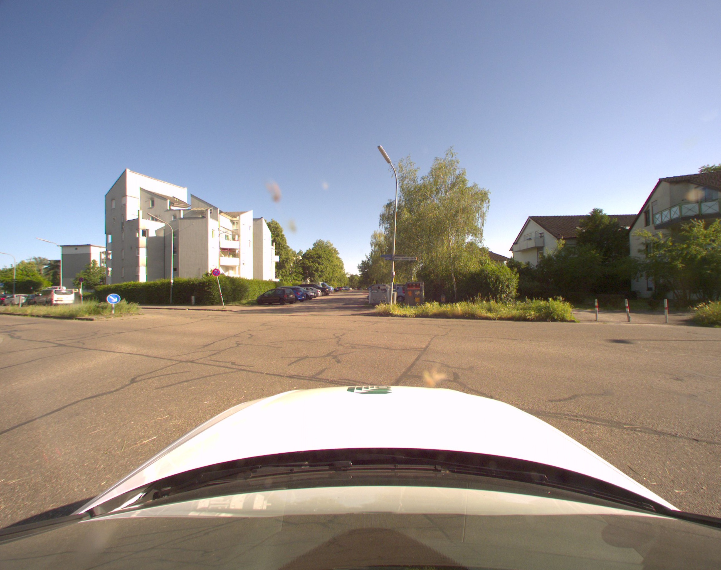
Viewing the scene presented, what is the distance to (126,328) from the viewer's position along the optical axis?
1144cm

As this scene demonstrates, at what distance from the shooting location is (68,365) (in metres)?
5.86

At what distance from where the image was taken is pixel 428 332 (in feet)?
29.8

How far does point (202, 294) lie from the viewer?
85.1 ft

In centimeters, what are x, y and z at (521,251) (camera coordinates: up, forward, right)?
(465, 3942, 2283)

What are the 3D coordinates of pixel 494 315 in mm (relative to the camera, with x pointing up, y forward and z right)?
(-1523, 13094, 6271)

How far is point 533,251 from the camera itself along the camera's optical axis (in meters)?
36.9

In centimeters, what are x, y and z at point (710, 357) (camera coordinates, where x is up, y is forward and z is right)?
(-149, 546, 699)

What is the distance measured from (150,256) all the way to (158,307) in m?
21.4

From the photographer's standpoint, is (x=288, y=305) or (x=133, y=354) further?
(x=288, y=305)

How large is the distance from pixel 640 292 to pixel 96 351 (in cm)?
3689

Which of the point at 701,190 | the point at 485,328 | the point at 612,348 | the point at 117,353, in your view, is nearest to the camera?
the point at 612,348

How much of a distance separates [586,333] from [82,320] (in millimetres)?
23334

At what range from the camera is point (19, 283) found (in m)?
51.6

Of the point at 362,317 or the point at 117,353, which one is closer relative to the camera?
the point at 117,353

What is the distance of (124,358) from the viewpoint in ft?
20.8

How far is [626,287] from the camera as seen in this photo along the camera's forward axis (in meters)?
26.5

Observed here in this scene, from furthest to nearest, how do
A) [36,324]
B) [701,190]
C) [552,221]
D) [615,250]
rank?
[552,221]
[615,250]
[701,190]
[36,324]

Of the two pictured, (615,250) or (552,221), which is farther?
(552,221)

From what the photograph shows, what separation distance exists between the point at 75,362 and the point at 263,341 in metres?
4.02

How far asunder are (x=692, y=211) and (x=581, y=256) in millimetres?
7501

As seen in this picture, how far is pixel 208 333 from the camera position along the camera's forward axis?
9.72m

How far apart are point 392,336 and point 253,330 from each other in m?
5.23
